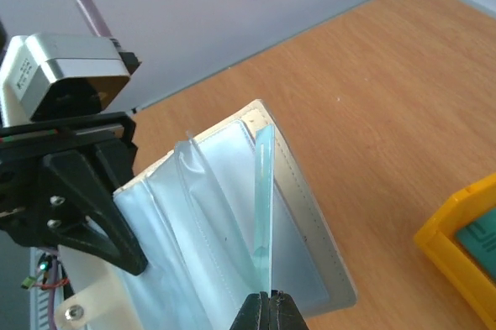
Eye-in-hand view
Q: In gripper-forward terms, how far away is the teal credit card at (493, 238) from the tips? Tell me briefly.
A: Looks like 8.9 inches.
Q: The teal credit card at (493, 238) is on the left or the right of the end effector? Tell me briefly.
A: Right, that's it.
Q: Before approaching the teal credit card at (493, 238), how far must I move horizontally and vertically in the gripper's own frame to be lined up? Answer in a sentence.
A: Go 9.4 inches to the right and 4.9 inches down.
